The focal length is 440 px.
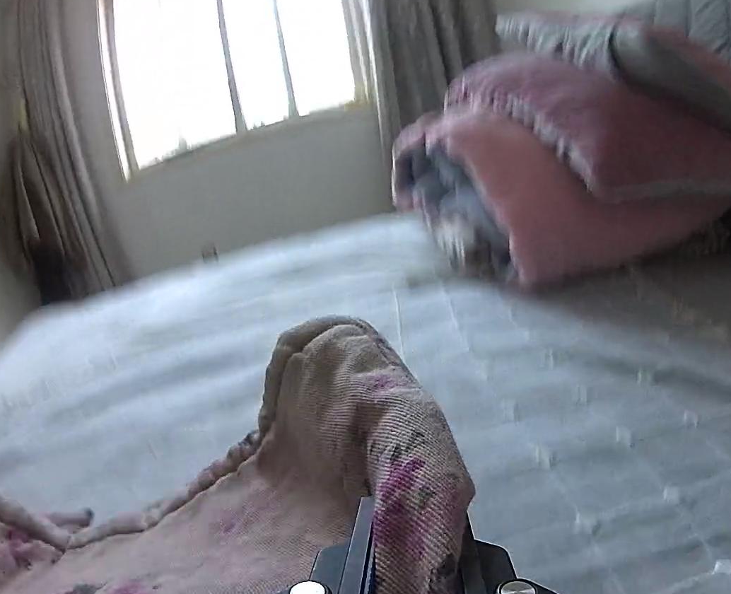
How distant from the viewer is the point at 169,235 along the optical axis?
2.142 metres

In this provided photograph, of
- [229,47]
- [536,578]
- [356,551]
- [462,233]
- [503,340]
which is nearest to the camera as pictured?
[356,551]

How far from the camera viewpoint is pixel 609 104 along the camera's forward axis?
48.8cm

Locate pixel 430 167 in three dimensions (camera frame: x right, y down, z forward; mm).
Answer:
(127, -275, 884)

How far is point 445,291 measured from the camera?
651 mm

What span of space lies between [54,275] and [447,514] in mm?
2382

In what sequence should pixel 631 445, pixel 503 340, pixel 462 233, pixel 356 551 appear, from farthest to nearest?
1. pixel 462 233
2. pixel 503 340
3. pixel 631 445
4. pixel 356 551

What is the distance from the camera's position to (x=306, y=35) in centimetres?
207.0

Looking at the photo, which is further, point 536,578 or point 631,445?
point 631,445

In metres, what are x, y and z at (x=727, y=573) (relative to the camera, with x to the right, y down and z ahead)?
(0.211, 0.148, 0.147)

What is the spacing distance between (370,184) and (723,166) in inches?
71.96

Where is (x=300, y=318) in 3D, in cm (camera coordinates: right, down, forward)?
(-10.1, 3.2, 68.1)

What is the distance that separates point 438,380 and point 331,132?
6.317 feet

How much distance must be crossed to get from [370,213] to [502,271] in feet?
5.384

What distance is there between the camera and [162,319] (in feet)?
2.840

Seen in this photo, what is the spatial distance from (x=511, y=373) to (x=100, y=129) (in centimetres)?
244.0

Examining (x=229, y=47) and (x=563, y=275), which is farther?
(x=229, y=47)

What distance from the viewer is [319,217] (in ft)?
7.220

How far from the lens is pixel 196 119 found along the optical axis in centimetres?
211.9

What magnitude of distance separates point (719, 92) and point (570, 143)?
0.802ft

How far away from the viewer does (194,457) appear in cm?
39.4

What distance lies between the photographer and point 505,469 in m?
0.288

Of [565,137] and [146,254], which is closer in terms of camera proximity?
[565,137]
